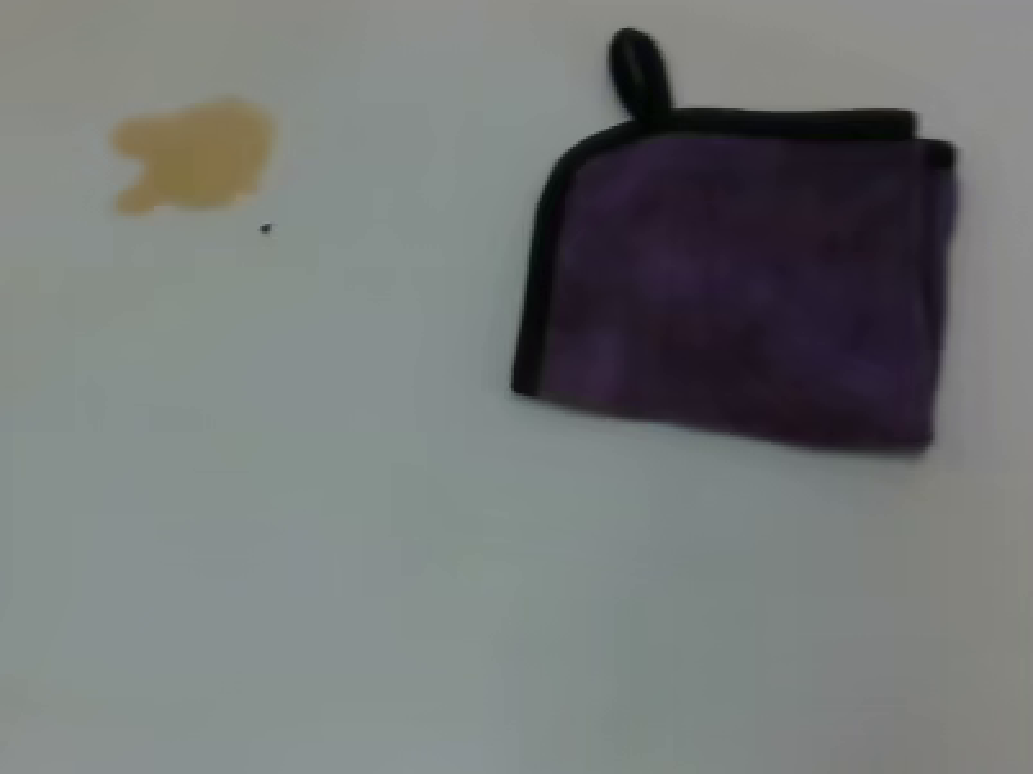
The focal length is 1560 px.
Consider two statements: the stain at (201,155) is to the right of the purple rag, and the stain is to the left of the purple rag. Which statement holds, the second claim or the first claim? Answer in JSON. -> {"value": "the second claim"}
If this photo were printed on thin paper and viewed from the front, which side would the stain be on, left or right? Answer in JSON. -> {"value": "left"}
